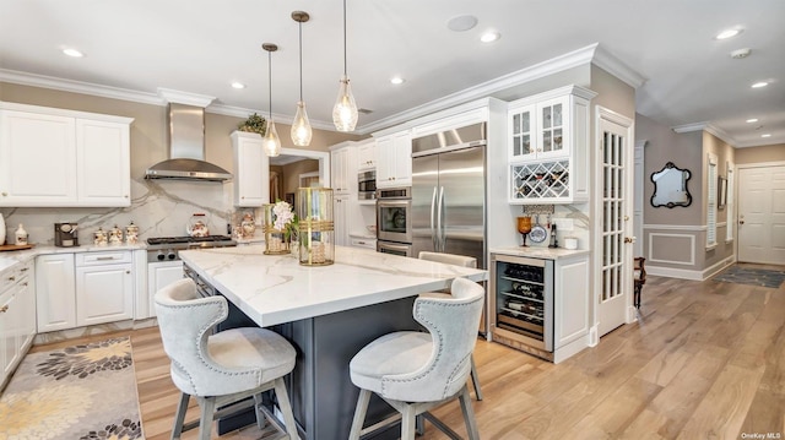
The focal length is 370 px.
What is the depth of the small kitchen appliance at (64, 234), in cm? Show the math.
Opposite edges: (66, 222), (66, 247)
Actual size ≈ 25.7 cm
Size in pixels = 247 - 222 = 25 px
Distance = focal length * actual size / size in pixels = 370 * 25.7 / 25 = 380.4 cm
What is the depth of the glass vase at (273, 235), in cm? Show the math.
Opposite edges: (275, 203), (274, 255)
Actual size ≈ 39.5 cm
Size in pixels = sqrt((275 - 274)^2 + (255 - 203)^2) = 52 px
Distance = focal length * actual size / size in pixels = 370 * 39.5 / 52 = 281.1 cm
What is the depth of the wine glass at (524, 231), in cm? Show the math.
Opposite edges: (523, 215), (525, 246)
Actual size ≈ 30.5 cm
Size in pixels = sqrt((525 - 523)^2 + (246 - 215)^2) = 31 px
Distance = focal length * actual size / size in pixels = 370 * 30.5 / 31 = 364.0 cm
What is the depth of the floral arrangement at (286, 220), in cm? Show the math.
Opposite edges: (284, 201), (286, 237)
Actual size ≈ 23.8 cm
Size in pixels = sqrt((286 - 284)^2 + (237 - 201)^2) = 36 px
Distance = focal length * actual size / size in pixels = 370 * 23.8 / 36 = 244.6 cm
